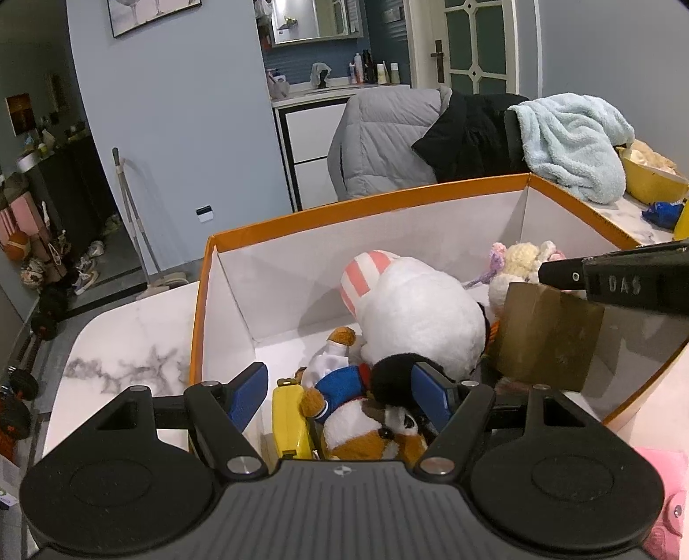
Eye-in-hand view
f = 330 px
The camera is separated from the brown-and-white plush at pixel (368, 424) by 158 millimeters.
Looking at the chair at pixel (385, 142) and the brown paper bag at pixel (548, 337), the one further back is the chair.
The range from the camera to point (434, 218) is 268 millimeters.
The depth at point (180, 214) is 1555 millimeters.
Of point (396, 286) and point (533, 73), the camera is closer to point (396, 286).
From the camera's viewpoint, the farther of point (247, 131) and point (376, 53) is point (376, 53).
In camera coordinates, point (205, 168) has a depth of 1478 millimeters.
